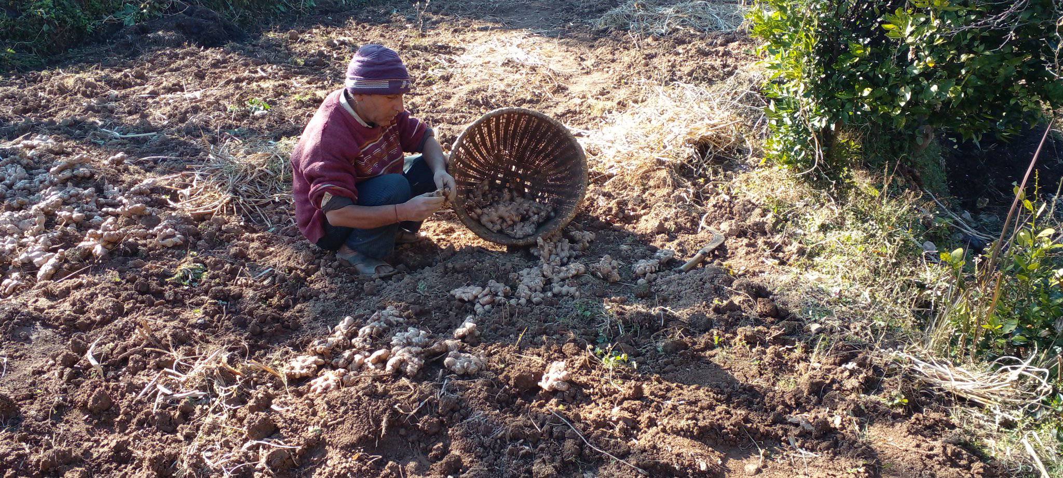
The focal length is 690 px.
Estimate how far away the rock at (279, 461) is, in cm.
254.1
